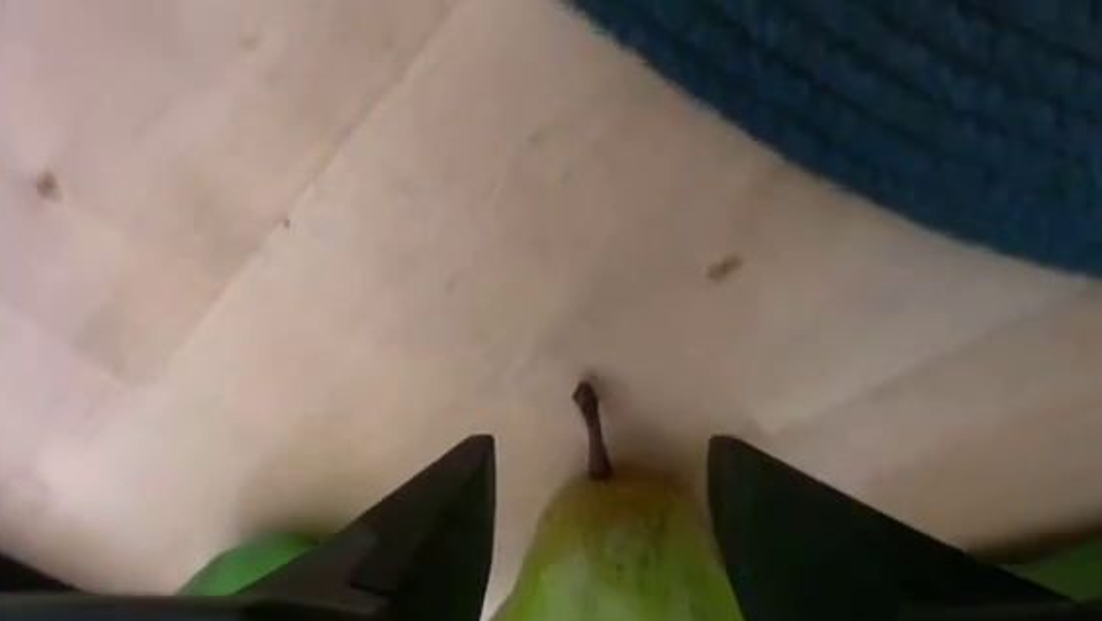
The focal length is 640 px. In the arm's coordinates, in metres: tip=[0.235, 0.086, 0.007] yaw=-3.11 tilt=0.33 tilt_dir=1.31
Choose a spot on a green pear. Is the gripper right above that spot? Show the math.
Green pear: at (609, 586)
Going straight down, the gripper lands at: (604, 411)
Error right in the image ≈ 0.002 m
Error up in the image ≈ -0.018 m
Image right, in the arm's axes = (cos(yaw), sin(yaw)) = (cos(-3.11), sin(-3.11)) = (-1.000, -0.032)
Image up, in the arm's axes = (-sin(yaw), cos(yaw)) = (0.032, -1.000)
Move = error right × image right + error up × image up = 0.002 × (-1.000, -0.032) + (-0.018) × (0.032, -1.000) = (-0.003, 0.018) m
Target = tip + move = (0.235, 0.086) + (-0.003, 0.018) = (0.232, 0.104) m
Length of the move = √((-0.003)² + 0.018²) = 0.018 m
Lined up (within 0.02 m)? 0.018 < 0.02, so yes
